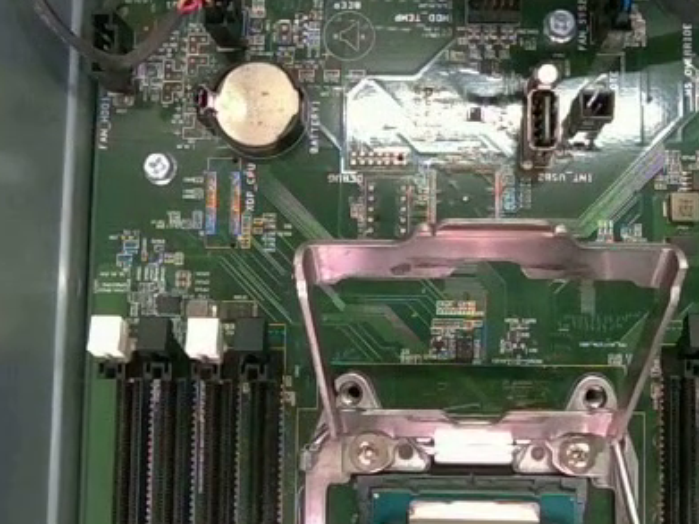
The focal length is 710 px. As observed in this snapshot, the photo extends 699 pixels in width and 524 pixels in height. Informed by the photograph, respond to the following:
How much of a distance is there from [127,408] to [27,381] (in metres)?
0.022

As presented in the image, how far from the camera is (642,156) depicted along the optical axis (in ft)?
0.533

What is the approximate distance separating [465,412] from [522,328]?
0.077 ft

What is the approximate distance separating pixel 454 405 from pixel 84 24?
0.407 ft

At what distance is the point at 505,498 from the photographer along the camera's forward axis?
0.491 ft

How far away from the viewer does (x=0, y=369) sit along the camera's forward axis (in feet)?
0.483

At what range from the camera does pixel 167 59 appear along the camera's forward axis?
179mm

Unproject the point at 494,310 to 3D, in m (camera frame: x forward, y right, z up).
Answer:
(0.162, 0.034, -0.011)

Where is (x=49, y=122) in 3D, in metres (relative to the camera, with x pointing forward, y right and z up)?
(0.166, -0.065, 0.030)

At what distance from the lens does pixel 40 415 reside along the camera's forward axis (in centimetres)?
15.9

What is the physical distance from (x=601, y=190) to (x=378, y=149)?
0.054m

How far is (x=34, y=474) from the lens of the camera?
157 mm

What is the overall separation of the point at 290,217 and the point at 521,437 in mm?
74

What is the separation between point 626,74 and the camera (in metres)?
0.165

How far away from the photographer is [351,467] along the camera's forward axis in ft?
0.519

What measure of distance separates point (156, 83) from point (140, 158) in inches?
0.73

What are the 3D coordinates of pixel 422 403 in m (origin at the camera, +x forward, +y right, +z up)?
(0.162, 0.017, -0.033)

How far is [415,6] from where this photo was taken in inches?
6.82
